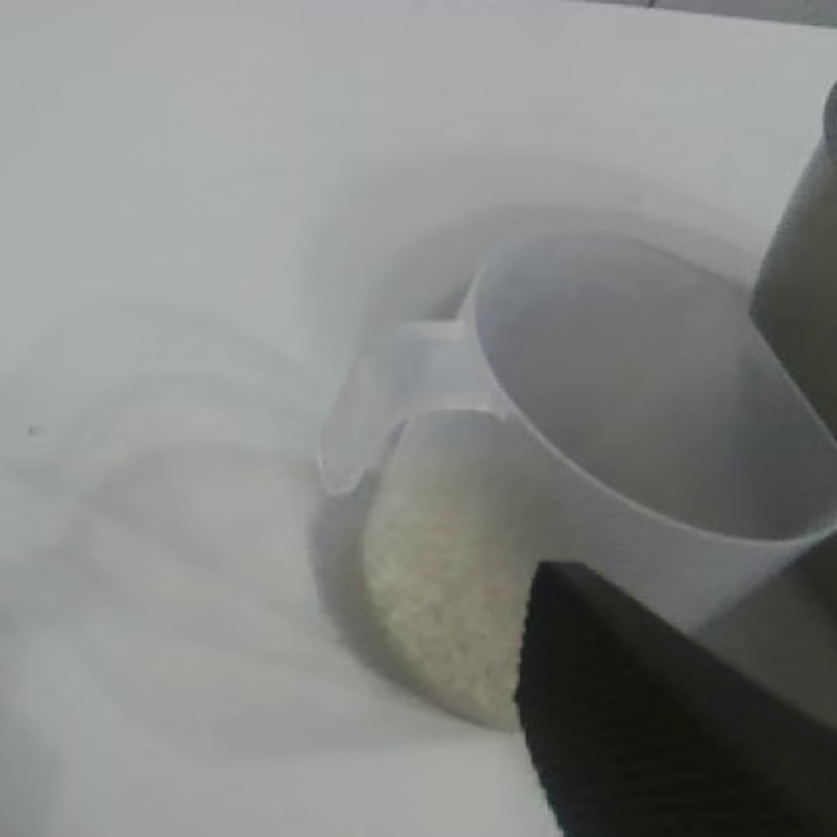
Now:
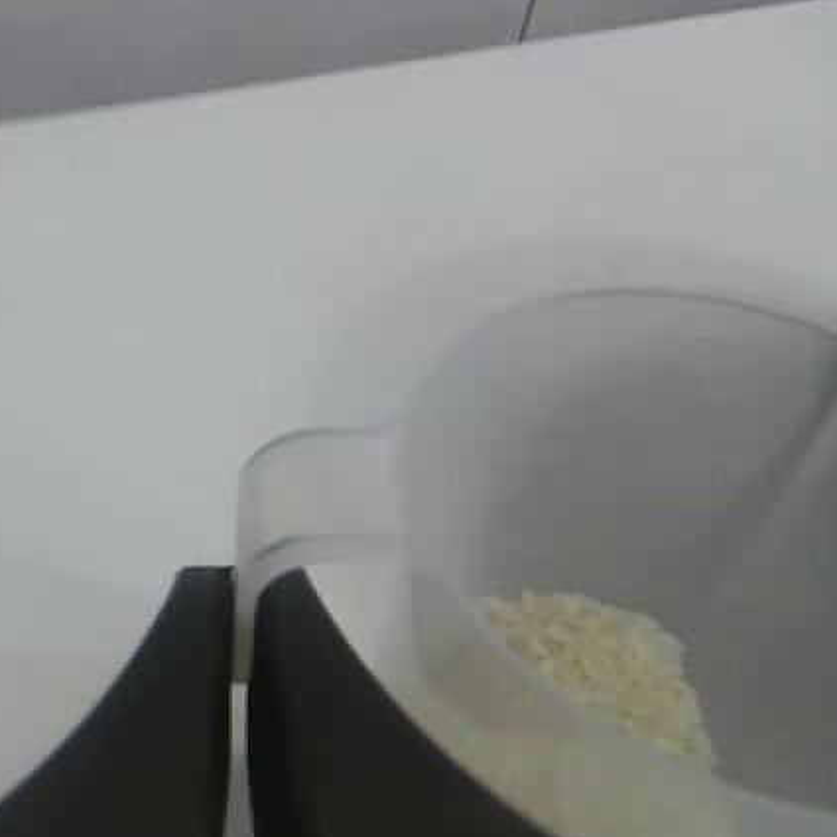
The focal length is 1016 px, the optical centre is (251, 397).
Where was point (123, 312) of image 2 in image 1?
[194, 90]
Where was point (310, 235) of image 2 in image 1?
[375, 75]
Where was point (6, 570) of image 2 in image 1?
[44, 245]
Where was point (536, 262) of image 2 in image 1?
[567, 151]
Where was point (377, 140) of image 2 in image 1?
[465, 16]
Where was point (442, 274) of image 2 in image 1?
[479, 137]
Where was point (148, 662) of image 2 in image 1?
on the gripper
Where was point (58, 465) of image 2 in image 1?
[105, 186]
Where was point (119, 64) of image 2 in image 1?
out of view
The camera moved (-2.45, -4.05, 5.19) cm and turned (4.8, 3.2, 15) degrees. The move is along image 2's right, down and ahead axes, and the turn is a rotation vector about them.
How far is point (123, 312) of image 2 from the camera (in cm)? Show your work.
Same point in image 1: (194, 90)
Lens distortion: small
Without the rotation = (194, 90) rotated by (-4.8, -3.2, -15) degrees = (74, 210)
Disparity in y = 210 − 312 = -102 px
Pixels from centre = 210 − 397 = -187 px
Depth = (focal length × move down − pixels from centre × move ahead) ÷ disparity = (1016 × (-4.05) − (-187) × 5.19) ÷ (-102) = (-4114.8 − (-970.53)) ÷ (-102) = -3144.27 ÷ (-102) = 30.8 cm
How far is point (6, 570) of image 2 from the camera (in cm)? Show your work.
Same point in image 1: (44, 245)
Lens distortion: small
Without the rotation = (44, 245) rotated by (-4.8, -3.2, -15) degrees = (-35, 395)
Disparity in y = 395 − 570 = -175 px
Pixels from centre = 395 − 397 = -2 px
Depth = (focal length × move down − pixels from centre × move ahead) ÷ disparity = (1016 × (-4.05) − (-2) × 5.19) ÷ (-175) = (-4114.8 − (-10.38)) ÷ (-175) = -4104.42 ÷ (-175) = 23.5 cm
